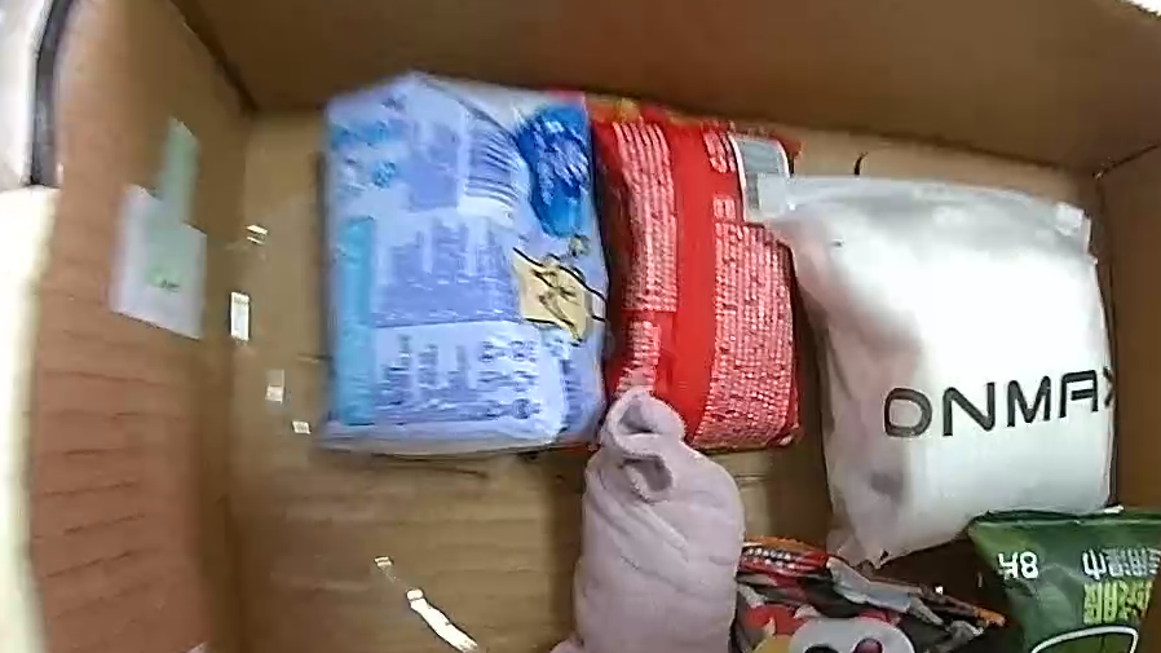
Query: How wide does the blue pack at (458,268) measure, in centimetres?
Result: Around 8.4 centimetres, I'd say.
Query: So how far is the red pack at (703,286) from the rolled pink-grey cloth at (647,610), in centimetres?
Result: About 10.0 centimetres apart.
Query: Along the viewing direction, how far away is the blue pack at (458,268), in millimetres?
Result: Somewhere near 214 millimetres.
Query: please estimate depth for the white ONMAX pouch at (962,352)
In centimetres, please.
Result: The white ONMAX pouch at (962,352) sits about 22.8 centimetres away.
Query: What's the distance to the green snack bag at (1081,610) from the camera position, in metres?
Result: The depth is 0.217 metres.
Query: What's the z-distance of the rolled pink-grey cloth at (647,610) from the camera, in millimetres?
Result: Around 235 millimetres.
